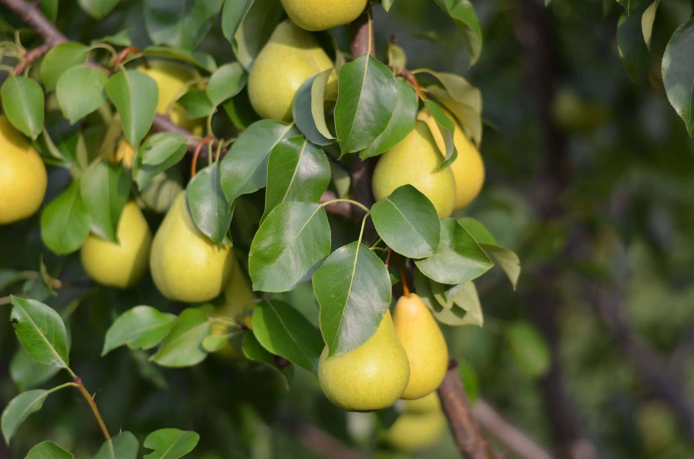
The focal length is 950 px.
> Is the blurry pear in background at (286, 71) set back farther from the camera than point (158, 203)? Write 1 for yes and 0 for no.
0
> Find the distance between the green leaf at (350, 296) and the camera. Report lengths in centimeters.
It's roughly 64.0 centimeters from the lens.
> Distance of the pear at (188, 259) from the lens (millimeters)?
I'd estimate 729 millimeters.
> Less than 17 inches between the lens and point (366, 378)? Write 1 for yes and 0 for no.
0
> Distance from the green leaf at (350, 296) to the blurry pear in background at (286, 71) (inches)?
Somewhere around 7.5 inches.
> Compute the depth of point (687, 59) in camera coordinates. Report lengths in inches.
Its depth is about 26.7 inches.
